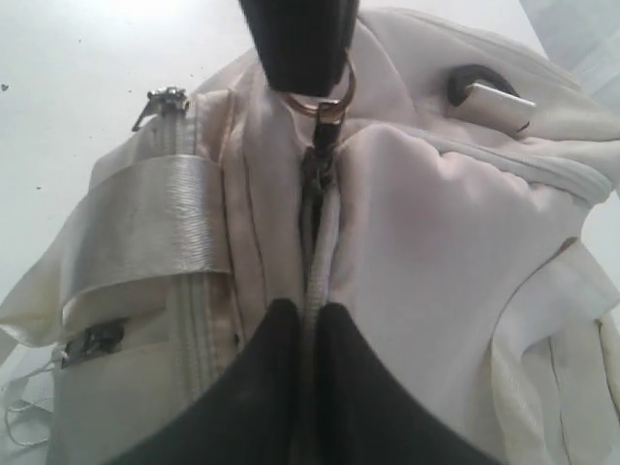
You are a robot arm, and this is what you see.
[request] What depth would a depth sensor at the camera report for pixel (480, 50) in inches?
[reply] Seen from the camera, pixel (480, 50) lies at a depth of 9.5in.
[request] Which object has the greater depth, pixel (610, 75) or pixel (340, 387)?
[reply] Given pixel (610, 75) and pixel (340, 387), the farther one from the lens is pixel (610, 75).
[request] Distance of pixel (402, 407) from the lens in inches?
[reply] The z-distance from the camera to pixel (402, 407) is 2.9in.
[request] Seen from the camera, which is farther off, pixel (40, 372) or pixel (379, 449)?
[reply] Looking at pixel (40, 372) and pixel (379, 449), the one further back is pixel (40, 372).
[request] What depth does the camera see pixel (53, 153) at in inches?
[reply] Pixel (53, 153) is at a depth of 11.9in.
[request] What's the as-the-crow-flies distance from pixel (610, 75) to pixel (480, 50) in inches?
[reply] The actual distance between pixel (610, 75) and pixel (480, 50) is close to 24.3in.
